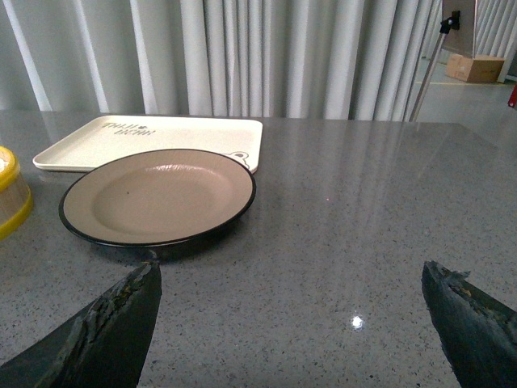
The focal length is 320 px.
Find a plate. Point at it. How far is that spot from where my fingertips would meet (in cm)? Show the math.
Where the fingertips would meet: at (284, 270), depth ≈ 10.0 cm
Plate: at (164, 197), depth ≈ 42.2 cm
Ahead = object depth − fingertip depth = 42.2 − 10.0 = 32.2 cm
Right of the fingertips ≈ -13.2 cm
Down from the fingertips ≈ -2.3 cm
Total distance = √(ahead² + right² + down²) = √(32.2² + (-13.2)² + (-2.3)²) = 34.9 cm
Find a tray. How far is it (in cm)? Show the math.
Pixel: (110, 137)
Edge pixels: (56, 143), (259, 143)
Apparent size = 259 − 56 = 203 px
Real size ≈ 38.6 cm
Depth = focal length × real size ÷ apparent size = 320 × 38.6 ÷ 203 = 60.8 cm
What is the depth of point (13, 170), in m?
0.390
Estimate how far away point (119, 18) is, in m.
0.733
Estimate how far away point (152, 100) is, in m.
0.784
